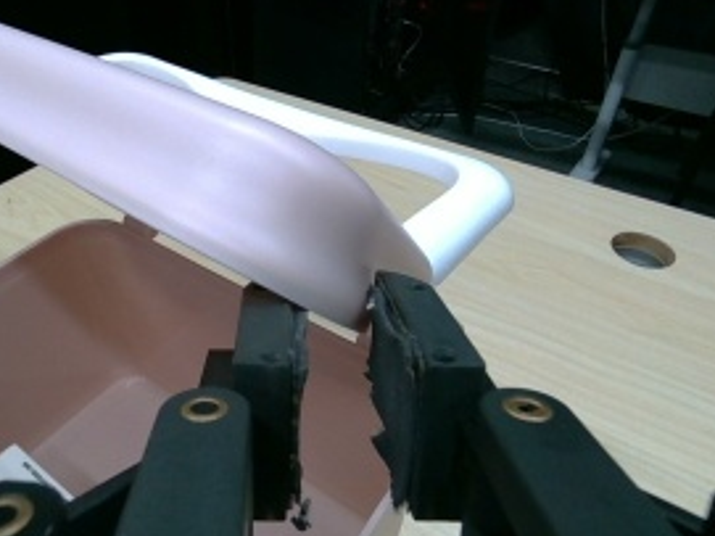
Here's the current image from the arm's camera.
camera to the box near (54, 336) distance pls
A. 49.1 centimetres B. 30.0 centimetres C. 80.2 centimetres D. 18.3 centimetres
B.

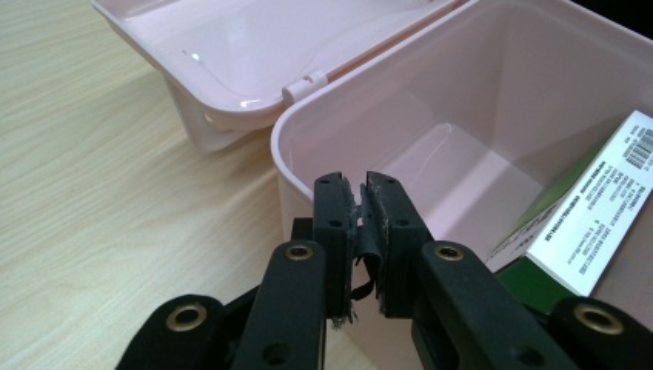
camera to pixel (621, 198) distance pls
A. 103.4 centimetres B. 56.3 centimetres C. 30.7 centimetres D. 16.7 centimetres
D.

